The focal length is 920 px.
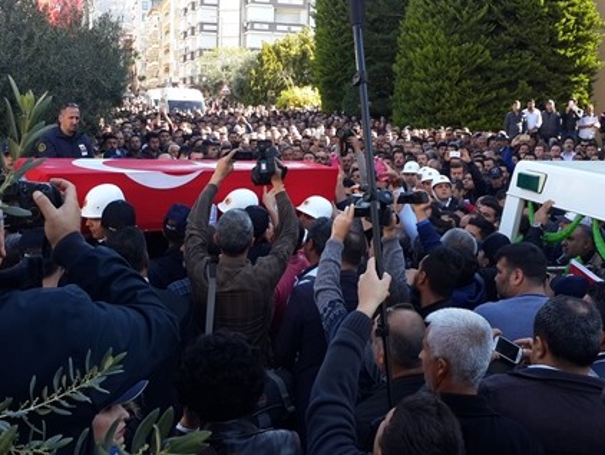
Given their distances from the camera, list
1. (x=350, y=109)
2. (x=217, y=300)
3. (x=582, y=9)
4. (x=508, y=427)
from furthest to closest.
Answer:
(x=350, y=109) > (x=582, y=9) > (x=217, y=300) > (x=508, y=427)

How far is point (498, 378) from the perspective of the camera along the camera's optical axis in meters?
3.27

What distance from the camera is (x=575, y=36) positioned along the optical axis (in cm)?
2672

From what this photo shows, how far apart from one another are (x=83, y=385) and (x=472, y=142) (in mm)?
17384

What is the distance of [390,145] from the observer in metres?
16.0

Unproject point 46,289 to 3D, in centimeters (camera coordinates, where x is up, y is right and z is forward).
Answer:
(-14, -58, 206)

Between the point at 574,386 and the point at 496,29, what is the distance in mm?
25204

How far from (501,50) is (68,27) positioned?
1467 cm

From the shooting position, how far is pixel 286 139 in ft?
57.1

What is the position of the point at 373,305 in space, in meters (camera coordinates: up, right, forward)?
(-0.26, 0.23, 3.04)

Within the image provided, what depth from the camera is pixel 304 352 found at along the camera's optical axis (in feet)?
14.8

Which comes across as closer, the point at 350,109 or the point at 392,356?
the point at 392,356

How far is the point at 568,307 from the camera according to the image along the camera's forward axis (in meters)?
3.32

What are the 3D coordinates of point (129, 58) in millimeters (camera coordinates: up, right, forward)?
(3343, -3412, 17923)

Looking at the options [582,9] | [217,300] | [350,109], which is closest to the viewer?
[217,300]

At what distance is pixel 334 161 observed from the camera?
33.8ft

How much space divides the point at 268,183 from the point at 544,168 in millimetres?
1812

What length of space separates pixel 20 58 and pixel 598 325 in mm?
10999

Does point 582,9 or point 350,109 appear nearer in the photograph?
point 582,9

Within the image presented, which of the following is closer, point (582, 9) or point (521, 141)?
point (521, 141)

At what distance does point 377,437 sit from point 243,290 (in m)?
2.11

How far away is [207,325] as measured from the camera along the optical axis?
4.34 meters

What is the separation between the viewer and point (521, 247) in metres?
4.65
